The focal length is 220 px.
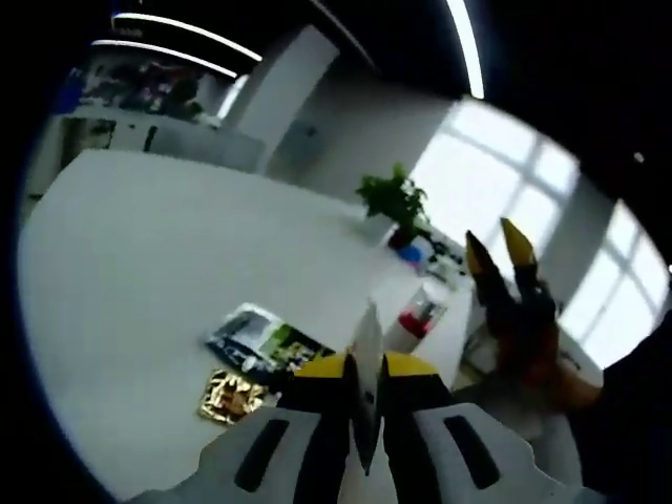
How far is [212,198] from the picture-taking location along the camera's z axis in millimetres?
518

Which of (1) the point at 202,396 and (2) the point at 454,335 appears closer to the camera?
(1) the point at 202,396

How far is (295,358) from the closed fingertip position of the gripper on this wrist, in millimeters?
170

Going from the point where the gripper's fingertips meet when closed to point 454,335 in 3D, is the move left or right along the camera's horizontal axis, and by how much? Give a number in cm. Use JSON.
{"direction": "right", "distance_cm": 27.8}

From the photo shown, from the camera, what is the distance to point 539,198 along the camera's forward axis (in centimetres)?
171.3

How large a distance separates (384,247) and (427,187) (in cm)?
153.8

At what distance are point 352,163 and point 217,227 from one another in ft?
8.054

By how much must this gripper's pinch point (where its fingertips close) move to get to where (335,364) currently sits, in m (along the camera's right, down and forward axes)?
(-0.008, 0.001, -0.025)

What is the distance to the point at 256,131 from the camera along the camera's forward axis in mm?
2123

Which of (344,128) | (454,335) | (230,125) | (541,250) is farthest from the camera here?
(344,128)

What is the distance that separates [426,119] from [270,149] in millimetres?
1980

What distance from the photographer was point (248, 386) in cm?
18.5

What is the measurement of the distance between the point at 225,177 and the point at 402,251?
2.773ft

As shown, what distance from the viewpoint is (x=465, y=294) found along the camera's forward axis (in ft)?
3.624

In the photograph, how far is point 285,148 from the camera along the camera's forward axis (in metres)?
3.007

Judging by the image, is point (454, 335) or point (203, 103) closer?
point (454, 335)

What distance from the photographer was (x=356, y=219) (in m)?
1.268

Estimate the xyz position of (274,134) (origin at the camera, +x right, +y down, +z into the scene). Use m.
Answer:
(-1.048, -1.548, 2.344)

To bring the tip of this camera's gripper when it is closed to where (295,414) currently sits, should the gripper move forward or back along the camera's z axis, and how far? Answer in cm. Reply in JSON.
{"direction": "back", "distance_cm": 6.7}

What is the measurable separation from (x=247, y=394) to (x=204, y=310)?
0.419ft

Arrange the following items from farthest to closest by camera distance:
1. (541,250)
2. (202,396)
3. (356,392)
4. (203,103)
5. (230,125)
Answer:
(203,103) → (230,125) → (541,250) → (202,396) → (356,392)

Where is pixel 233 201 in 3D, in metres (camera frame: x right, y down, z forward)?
(-0.377, -0.174, 0.584)

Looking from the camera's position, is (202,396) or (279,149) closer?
(202,396)

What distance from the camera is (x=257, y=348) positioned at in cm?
23.6

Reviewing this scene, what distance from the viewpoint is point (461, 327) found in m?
0.657

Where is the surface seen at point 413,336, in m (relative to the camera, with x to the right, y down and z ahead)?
(0.060, 0.085, 0.227)

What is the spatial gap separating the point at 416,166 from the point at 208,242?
7.763 feet
